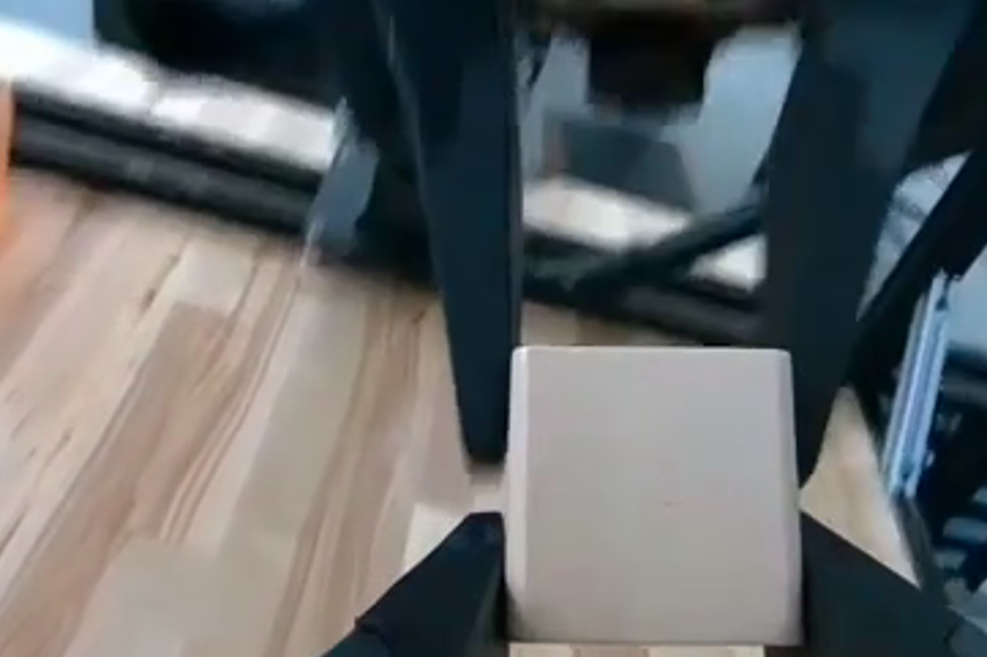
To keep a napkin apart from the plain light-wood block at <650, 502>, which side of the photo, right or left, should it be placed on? Left.
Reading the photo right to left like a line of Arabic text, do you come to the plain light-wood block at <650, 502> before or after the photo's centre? Before.
